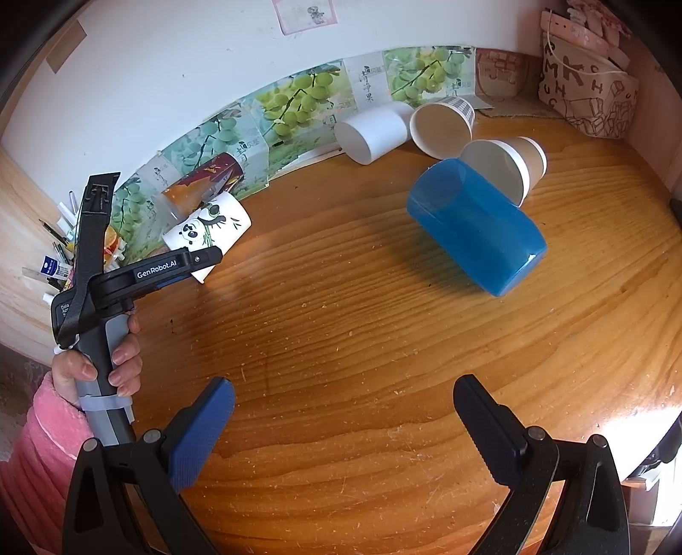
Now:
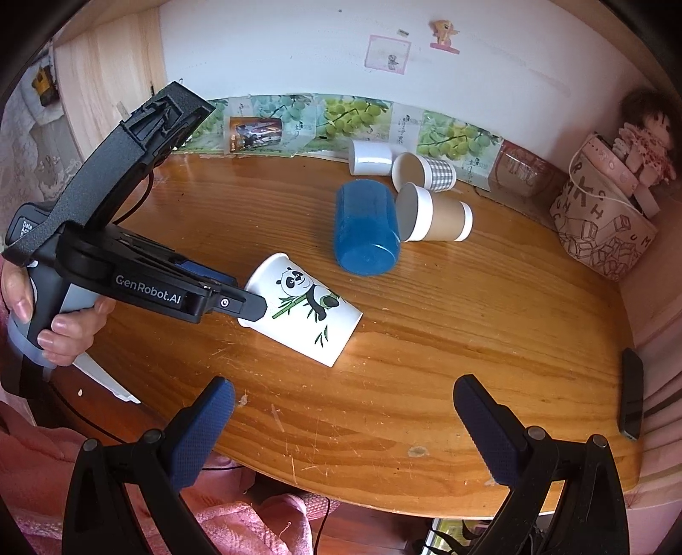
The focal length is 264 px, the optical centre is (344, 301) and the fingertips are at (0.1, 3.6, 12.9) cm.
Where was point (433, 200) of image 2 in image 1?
[514, 148]
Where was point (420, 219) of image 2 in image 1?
[524, 177]
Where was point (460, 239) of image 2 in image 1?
[540, 178]
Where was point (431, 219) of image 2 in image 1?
[527, 171]
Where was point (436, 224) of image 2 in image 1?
[530, 174]
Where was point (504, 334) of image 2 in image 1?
[623, 257]
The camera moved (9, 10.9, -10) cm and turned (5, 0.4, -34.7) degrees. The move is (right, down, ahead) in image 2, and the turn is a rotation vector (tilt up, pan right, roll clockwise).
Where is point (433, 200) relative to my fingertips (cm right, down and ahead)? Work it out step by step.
Same point in image 1: (514, 148)
Lens distortion: too large to triangulate
Estimated depth: about 26.8 cm
Right of the camera: about 9.9 cm
Down from the camera: about -11.3 cm
Offset = (right, down, depth) - fingertips = (9.9, -11.3, 26.8) - (0.1, 3.6, 12.9) = (9.8, -14.9, 13.9) cm
Between the fingers? no
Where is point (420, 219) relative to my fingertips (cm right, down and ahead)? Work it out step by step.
Same point in image 1: (524, 177)
Lens distortion: too large to triangulate
Estimated depth: about 26.7 cm
Right of the camera: about 8.2 cm
Down from the camera: about -8.8 cm
Offset = (right, down, depth) - fingertips = (8.2, -8.8, 26.7) - (0.1, 3.6, 12.9) = (8.1, -12.4, 13.8) cm
Between the fingers? no
